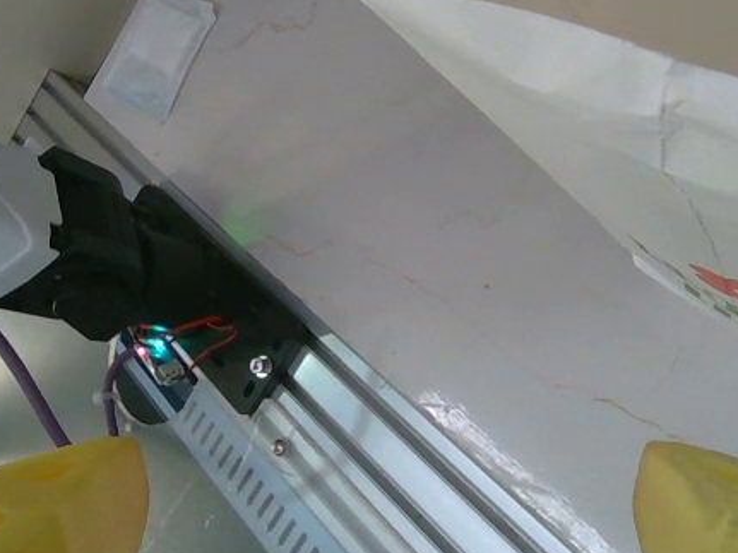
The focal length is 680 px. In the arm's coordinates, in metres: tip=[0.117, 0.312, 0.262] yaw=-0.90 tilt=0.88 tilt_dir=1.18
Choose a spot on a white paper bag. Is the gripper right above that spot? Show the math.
White paper bag: pixel (603, 60)
Spot straight below the gripper: (670, 439)
Error right in the image ≈ 0.035 m, after correcting for the viewing angle (in raw pixels, the point is left of the landing spot)
Error up in the image ≈ 0.049 m
Image right, in the arm's axes = (cos(yaw), sin(yaw)) = (cos(-0.90), sin(-0.90)) = (0.622, -0.783)
Image up, in the arm's axes = (-sin(yaw), cos(yaw)) = (0.783, 0.622)
Move = error right × image right + error up × image up = 0.035 × (0.622, -0.783) + 0.049 × (0.783, 0.622) = (0.060, 0.003) m
Goal = tip + move = (0.117, 0.312) + (0.060, 0.003) = (0.177, 0.315) m
Length of the move = √(0.060² + 0.003²) = 0.060 m
Lined up (within 0.02 m)? 0.060 ≥ 0.02, so no
